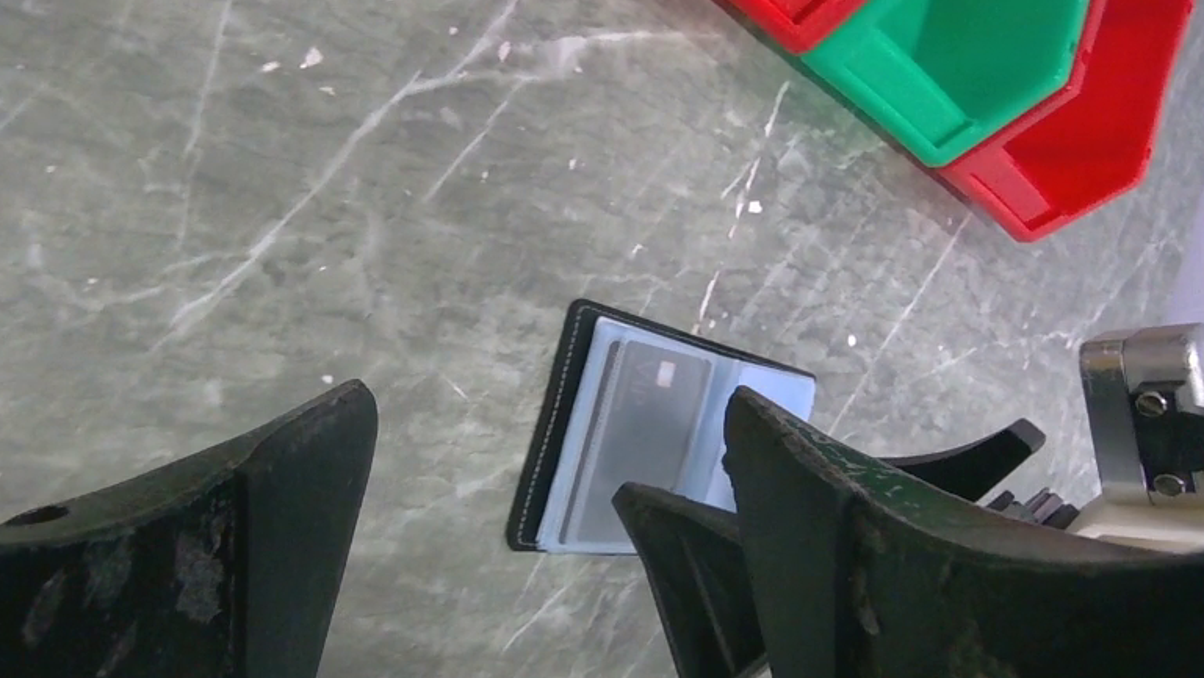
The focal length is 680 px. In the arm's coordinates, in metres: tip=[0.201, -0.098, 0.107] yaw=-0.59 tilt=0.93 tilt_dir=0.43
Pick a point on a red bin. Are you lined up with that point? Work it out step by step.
Red bin: pixel (1067, 157)
Going straight down, the gripper lands at: (386, 333)
Error right in the picture ≈ 0.409 m
Error up in the picture ≈ 0.083 m
Picture right, in the arm's axes = (cos(yaw), sin(yaw)) = (cos(-0.59), sin(-0.59)) = (0.831, -0.556)
Picture up, in the arm's axes = (-sin(yaw), cos(yaw)) = (0.556, 0.831)
Move = error right * picture right + error up * picture up = 0.409 * (0.831, -0.556) + 0.083 * (0.556, 0.831) = (0.386, -0.158) m
Target = tip + move = (0.201, -0.098) + (0.386, -0.158) = (0.587, -0.256) m
Distance to move = sqrt(0.386^2 + (-0.158)^2) = 0.417 m
Lined up (within 0.02 m)? 0.417 >= 0.02, so no
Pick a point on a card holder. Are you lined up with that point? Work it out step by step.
Card holder: pixel (642, 382)
Going straight down, the gripper lands at: (386, 333)
Error right in the picture ≈ 0.113 m
Error up in the picture ≈ -0.030 m
Picture right, in the arm's axes = (cos(yaw), sin(yaw)) = (cos(-0.59), sin(-0.59)) = (0.831, -0.556)
Picture up, in the arm's axes = (-sin(yaw), cos(yaw)) = (0.556, 0.831)
Move = error right * picture right + error up * picture up = 0.113 * (0.831, -0.556) + (-0.030) * (0.556, 0.831) = (0.077, -0.088) m
Target = tip + move = (0.201, -0.098) + (0.077, -0.088) = (0.278, -0.186) m
Distance to move = sqrt(0.077^2 + (-0.088)^2) = 0.117 m
Lined up (within 0.02 m)? 0.117 >= 0.02, so no
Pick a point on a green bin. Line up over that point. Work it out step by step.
Green bin: pixel (948, 58)
Going straight down, the gripper lands at: (386, 333)
Error right in the picture ≈ 0.299 m
Error up in the picture ≈ 0.129 m
Picture right, in the arm's axes = (cos(yaw), sin(yaw)) = (cos(-0.59), sin(-0.59)) = (0.831, -0.556)
Picture up, in the arm's axes = (-sin(yaw), cos(yaw)) = (0.556, 0.831)
Move = error right * picture right + error up * picture up = 0.299 * (0.831, -0.556) + 0.129 * (0.556, 0.831) = (0.320, -0.059) m
Target = tip + move = (0.201, -0.098) + (0.320, -0.059) = (0.521, -0.157) m
Distance to move = sqrt(0.320^2 + (-0.059)^2) = 0.325 m
Lined up already (within 0.02 m)? 0.325 >= 0.02, so no
